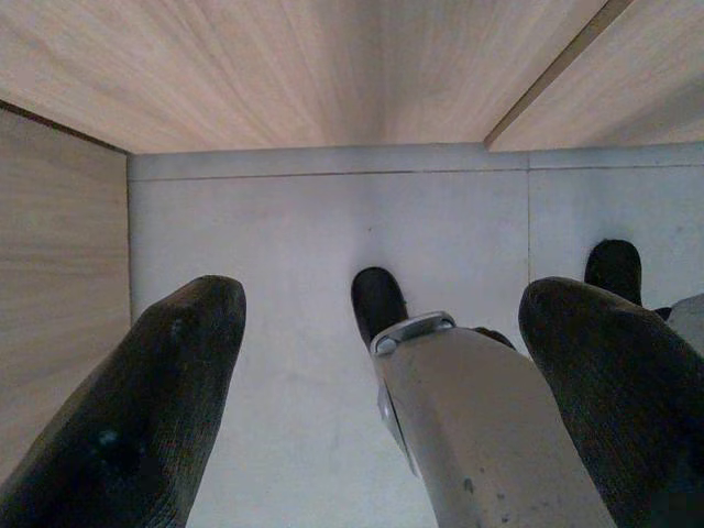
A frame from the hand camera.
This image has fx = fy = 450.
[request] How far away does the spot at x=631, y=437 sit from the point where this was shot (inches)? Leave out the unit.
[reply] 2.6
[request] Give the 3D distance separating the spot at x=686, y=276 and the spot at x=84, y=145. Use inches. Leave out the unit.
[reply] 31.5
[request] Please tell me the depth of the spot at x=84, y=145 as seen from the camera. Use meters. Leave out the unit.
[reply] 0.521
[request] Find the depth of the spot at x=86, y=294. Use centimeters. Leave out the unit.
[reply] 53.6
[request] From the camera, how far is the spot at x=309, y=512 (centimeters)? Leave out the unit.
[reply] 66.4
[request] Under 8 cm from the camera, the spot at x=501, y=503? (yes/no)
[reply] no
